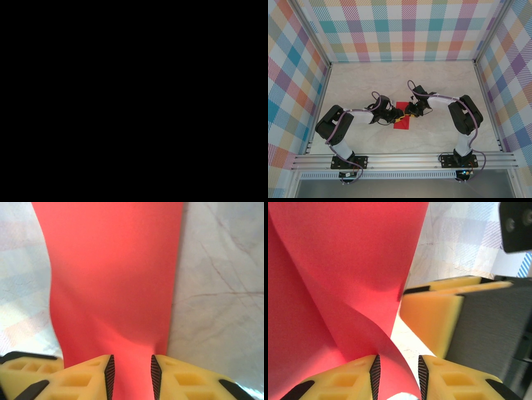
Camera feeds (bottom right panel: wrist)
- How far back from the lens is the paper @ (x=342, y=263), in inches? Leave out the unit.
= 3.3
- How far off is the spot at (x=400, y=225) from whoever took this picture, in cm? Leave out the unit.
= 10.6
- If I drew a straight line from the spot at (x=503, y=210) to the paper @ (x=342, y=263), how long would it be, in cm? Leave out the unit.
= 12.6
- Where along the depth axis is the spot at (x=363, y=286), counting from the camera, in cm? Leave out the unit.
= 9.9
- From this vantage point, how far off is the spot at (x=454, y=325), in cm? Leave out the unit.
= 7.9
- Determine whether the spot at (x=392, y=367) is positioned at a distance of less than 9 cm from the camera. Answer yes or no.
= no
